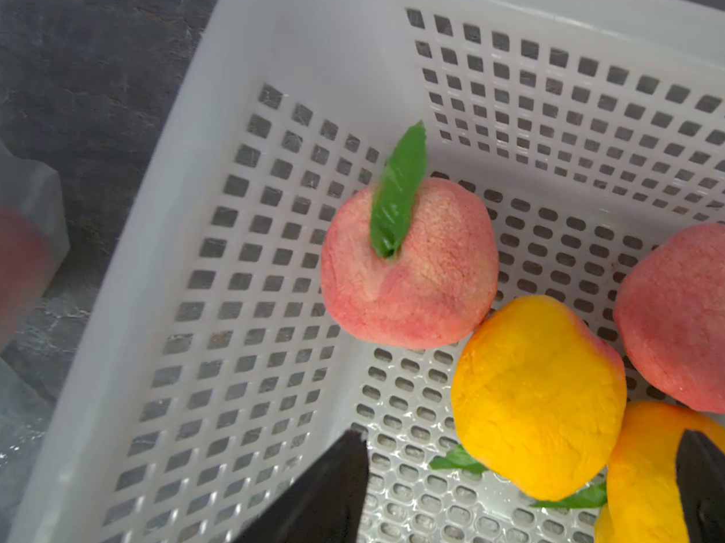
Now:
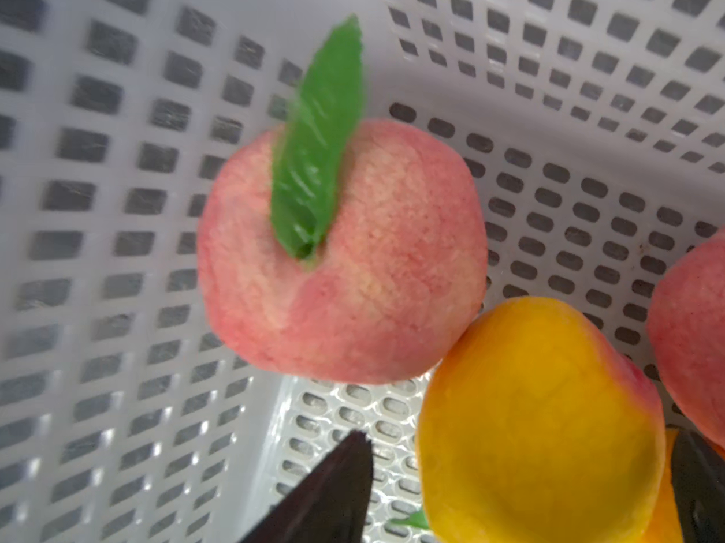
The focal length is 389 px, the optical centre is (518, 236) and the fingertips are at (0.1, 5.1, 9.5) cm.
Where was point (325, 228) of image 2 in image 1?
[401, 239]
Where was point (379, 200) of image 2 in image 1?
[433, 221]
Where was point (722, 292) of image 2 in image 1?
[651, 277]
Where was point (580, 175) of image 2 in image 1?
[565, 215]
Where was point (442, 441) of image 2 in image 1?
[471, 377]
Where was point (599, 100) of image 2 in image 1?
[571, 161]
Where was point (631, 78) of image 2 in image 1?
[588, 148]
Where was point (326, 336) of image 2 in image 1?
[402, 300]
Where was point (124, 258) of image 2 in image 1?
[276, 266]
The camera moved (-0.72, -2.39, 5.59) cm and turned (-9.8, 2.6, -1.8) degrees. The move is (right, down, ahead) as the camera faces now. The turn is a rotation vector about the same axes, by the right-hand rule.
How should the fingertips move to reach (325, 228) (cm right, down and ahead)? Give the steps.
Match in image 1: (401, 239)
Lens distortion: small
Without the rotation = (401, 239) rotated by (9.8, -2.6, 1.8) degrees = (381, 167)
Shift in y = 167 - 228 = -61 px
Pixels from centre = 167 - 236 = -69 px
Depth = (focal length · move down - pixels from centre · move ahead) / shift = (389 · (-2.39) - (-69) · 5.59) / (-61) = (-929.71 - (-385.71)) / (-61) = -544 / (-61) = 8.9 cm
Right of the camera = (x - centre x) · depth / focal length = (325 - 518) · 8.9 / 389 = -4.4 cm
Down from the camera = (y - centre y) · depth / focal length = (228 - 236) · 8.9 / 389 = -0.2 cm
From the fingertips = (right, down, depth) - fingertips = (-4.4, -0.2, 8.9) - (0.1, 5.1, 9.5) = (-4.5, -5.3, -0.6) cm
Between the fingers? no
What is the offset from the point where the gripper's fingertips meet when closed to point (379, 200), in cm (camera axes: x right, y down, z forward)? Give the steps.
Match in image 1: (433, 221)
Lens distortion: small
Without the rotation = (433, 221) rotated by (9.8, -2.6, 1.8) degrees = (414, 150)
Shift in y = 150 - 200 = -50 px
Pixels from centre = 150 - 236 = -86 px
Depth = (focal length · move down - pixels from centre · move ahead) / shift = (389 · (-2.39) - (-86) · 5.59) / (-50) = (-929.71 - (-480.74)) / (-50) = -448.97 / (-50) = 9.0 cm
Right of the camera = (x - centre x) · depth / focal length = (379 - 518) · 9.0 / 389 = -3.2 cm
Down from the camera = (y - centre y) · depth / focal length = (200 - 236) · 9.0 / 389 = -0.8 cm
From the fingertips = (right, down, depth) - fingertips = (-3.2, -0.8, 9.0) - (0.1, 5.1, 9.5) = (-3.3, -5.9, -0.5) cm
Between the fingers? no
